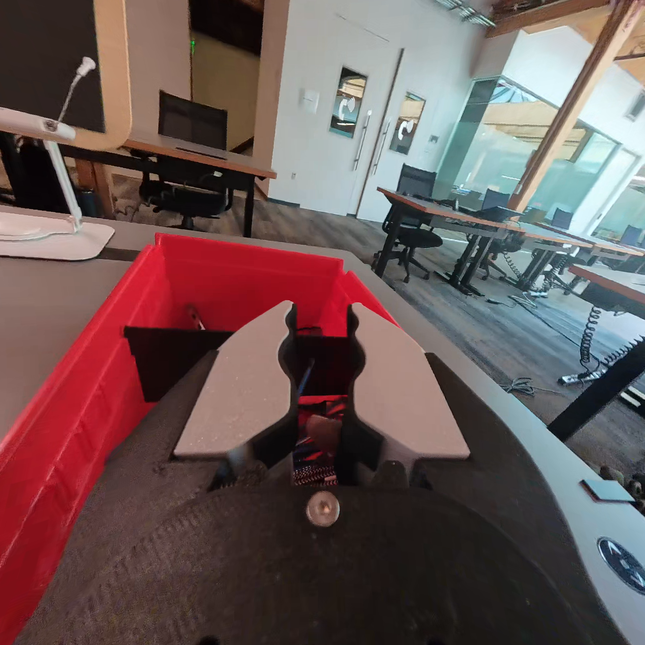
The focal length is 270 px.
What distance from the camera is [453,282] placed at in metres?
3.031

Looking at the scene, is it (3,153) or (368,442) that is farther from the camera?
(3,153)

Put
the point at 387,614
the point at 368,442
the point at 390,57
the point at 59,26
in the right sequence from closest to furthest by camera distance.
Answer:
1. the point at 387,614
2. the point at 368,442
3. the point at 59,26
4. the point at 390,57

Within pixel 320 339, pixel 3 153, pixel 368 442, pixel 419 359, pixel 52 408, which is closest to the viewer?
pixel 368 442

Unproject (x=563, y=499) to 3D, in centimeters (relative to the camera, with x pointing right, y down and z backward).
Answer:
(22.3, 16.3, -25.0)

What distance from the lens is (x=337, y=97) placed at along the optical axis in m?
3.979

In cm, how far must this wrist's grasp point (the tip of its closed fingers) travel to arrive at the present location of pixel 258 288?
20.9

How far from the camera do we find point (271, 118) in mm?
4101

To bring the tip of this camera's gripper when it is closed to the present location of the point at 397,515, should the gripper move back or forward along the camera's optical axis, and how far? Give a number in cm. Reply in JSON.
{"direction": "back", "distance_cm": 9.6}

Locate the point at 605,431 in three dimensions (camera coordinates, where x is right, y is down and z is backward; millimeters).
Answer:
(1598, 618, -1530)

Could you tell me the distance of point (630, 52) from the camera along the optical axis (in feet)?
12.314

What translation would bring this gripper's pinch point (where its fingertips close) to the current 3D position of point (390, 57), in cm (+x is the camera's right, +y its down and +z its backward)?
(97.5, -381.2, -375.3)

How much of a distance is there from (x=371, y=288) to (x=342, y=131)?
15.434ft

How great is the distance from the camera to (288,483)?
0.628 ft

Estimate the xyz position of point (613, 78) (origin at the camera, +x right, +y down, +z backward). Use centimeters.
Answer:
(450.7, -377.4, -419.0)

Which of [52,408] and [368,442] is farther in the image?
[52,408]

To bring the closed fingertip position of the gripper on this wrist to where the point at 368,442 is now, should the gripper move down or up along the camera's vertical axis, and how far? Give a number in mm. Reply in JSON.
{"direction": "down", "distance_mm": 40}

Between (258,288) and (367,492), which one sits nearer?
(367,492)

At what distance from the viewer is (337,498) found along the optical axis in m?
0.052

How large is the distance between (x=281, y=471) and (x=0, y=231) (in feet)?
1.742

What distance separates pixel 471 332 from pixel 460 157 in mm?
4027

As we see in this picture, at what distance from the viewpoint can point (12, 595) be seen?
9.1cm

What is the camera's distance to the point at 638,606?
0.191 m

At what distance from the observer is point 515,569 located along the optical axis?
0.141ft

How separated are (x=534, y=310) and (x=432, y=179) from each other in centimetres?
183.0

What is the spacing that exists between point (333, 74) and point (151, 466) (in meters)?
5.151

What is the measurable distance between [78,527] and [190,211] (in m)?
1.973
